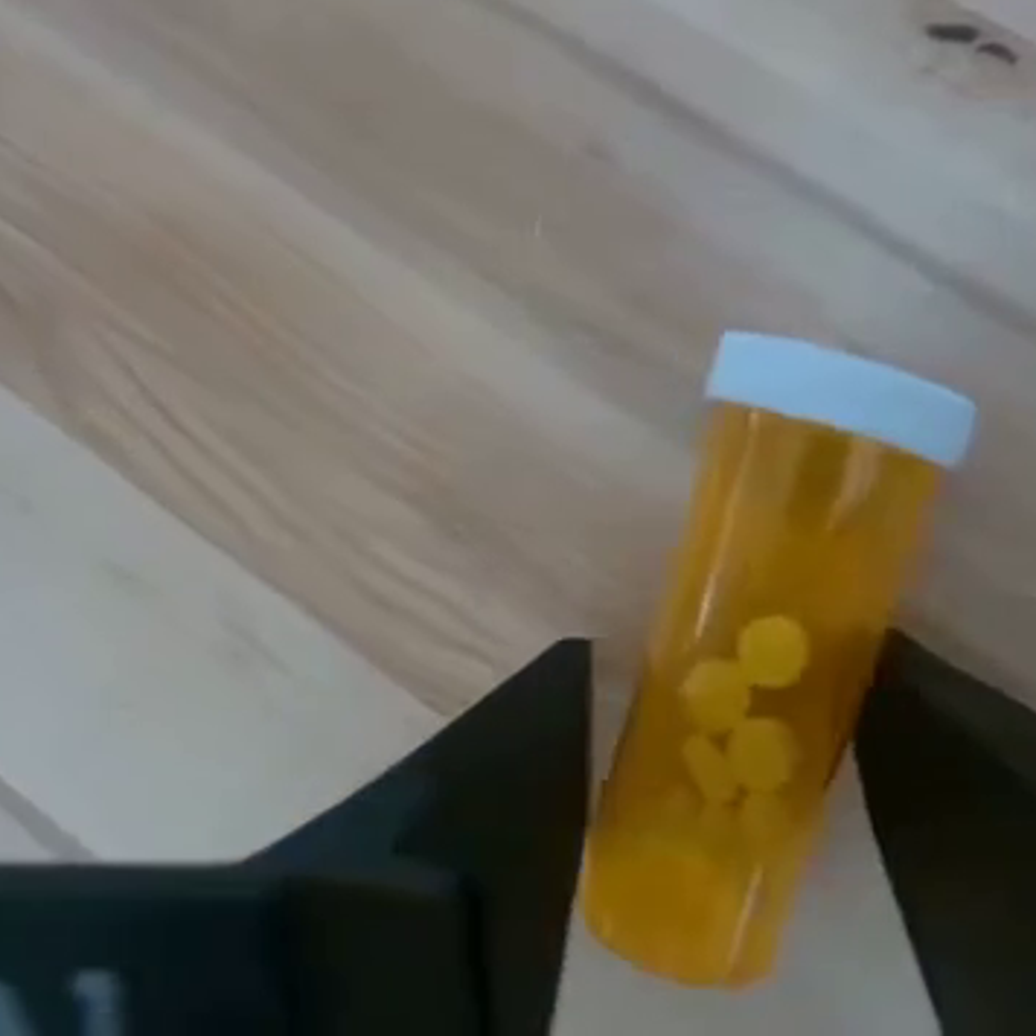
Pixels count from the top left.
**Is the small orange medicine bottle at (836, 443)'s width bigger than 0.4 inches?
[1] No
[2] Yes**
2

